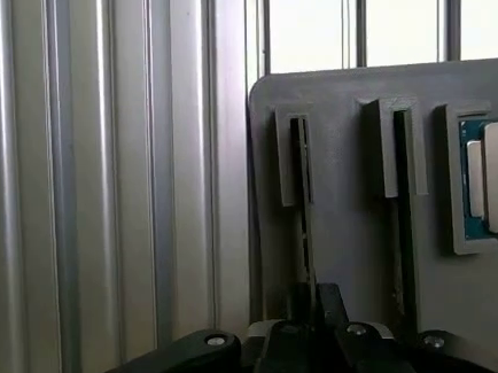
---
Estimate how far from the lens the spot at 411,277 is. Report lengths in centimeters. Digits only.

16.3

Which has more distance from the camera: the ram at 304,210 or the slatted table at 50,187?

slatted table

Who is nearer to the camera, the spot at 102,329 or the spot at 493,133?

spot at 493,133

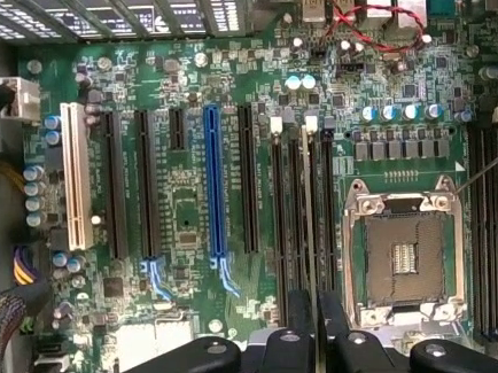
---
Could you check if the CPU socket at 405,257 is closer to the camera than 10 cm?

no

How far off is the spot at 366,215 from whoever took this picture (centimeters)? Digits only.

27.8

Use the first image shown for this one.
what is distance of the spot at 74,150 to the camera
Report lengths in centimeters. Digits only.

18.8

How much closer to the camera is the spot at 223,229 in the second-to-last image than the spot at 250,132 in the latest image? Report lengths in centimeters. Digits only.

8.8

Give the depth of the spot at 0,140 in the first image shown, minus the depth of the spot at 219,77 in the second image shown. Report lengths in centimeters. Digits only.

-9.2

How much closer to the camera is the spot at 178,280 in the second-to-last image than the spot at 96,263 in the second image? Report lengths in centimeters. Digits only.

9.7

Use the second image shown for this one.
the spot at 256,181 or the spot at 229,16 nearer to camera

spot at 229,16

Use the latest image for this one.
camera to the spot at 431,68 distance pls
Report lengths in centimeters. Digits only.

27.8

